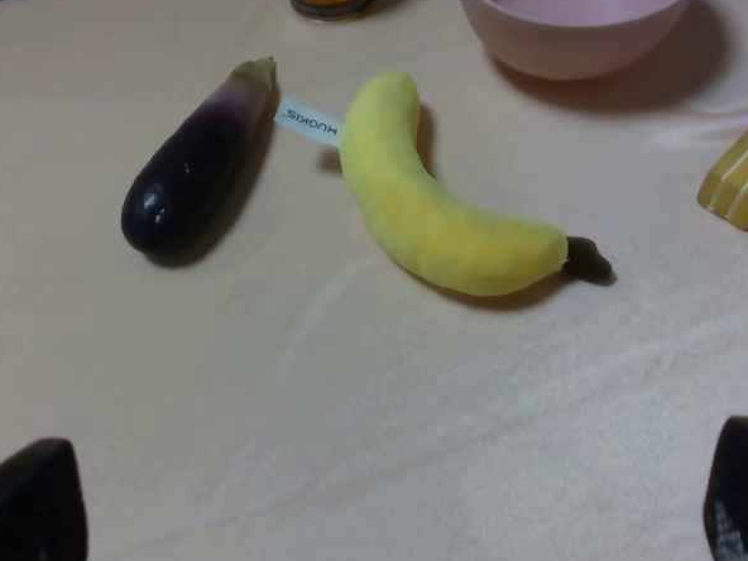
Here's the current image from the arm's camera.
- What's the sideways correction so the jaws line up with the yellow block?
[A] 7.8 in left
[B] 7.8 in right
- B
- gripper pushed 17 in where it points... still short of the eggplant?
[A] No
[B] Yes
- A
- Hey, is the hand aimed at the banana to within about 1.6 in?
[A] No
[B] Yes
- A
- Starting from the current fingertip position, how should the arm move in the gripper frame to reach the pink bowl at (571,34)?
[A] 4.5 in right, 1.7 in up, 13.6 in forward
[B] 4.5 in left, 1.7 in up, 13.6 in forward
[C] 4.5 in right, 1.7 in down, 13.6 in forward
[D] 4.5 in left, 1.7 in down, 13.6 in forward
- A
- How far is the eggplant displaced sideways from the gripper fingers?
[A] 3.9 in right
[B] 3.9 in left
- B
